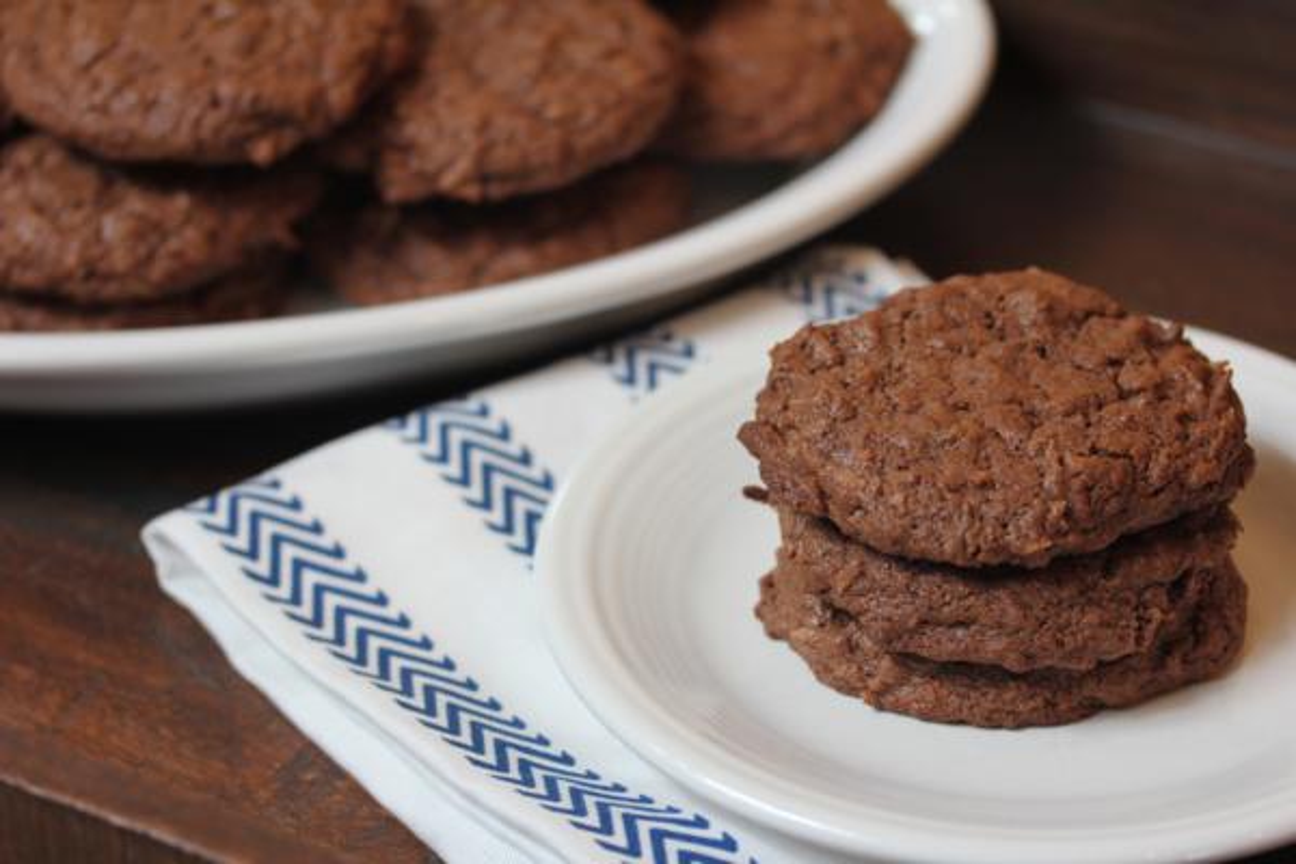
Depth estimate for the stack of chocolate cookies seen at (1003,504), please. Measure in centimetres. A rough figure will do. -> approx. 41 cm
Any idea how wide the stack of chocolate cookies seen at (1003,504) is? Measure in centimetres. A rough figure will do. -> approx. 7 cm
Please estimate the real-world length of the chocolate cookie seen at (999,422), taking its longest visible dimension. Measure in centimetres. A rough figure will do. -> approx. 7 cm
